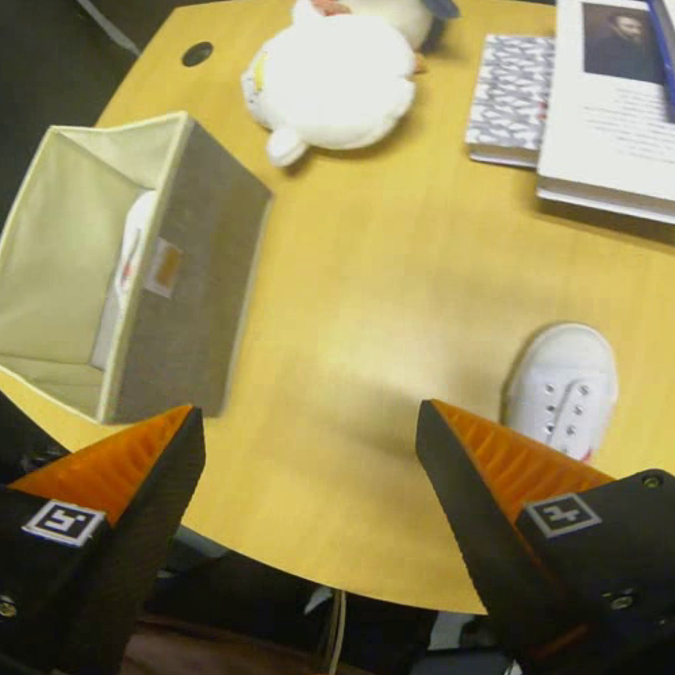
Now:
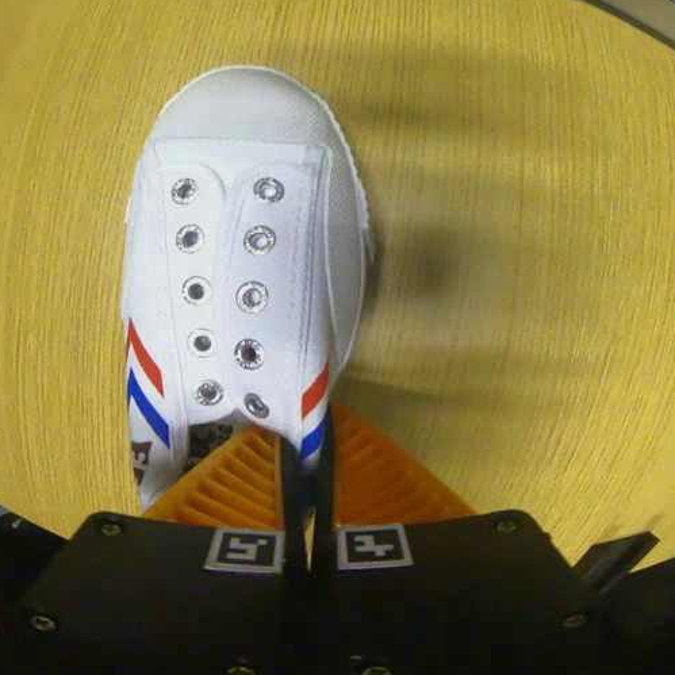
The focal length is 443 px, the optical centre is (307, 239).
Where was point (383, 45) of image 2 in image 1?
[624, 298]
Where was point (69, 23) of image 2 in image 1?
[412, 233]
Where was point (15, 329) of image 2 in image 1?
[347, 449]
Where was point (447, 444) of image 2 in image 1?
hidden
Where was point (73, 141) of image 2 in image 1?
[423, 331]
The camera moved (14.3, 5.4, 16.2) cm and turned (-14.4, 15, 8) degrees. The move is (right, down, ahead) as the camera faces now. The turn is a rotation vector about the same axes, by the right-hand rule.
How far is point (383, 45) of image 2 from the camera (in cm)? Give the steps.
Match in image 1: (624, 298)
Lens distortion: too large to triangulate
Depth ≈ 20.5 cm
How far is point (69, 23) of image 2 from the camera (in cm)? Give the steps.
Match in image 1: (412, 233)
Lens distortion: too large to triangulate
Depth ≈ 23.4 cm
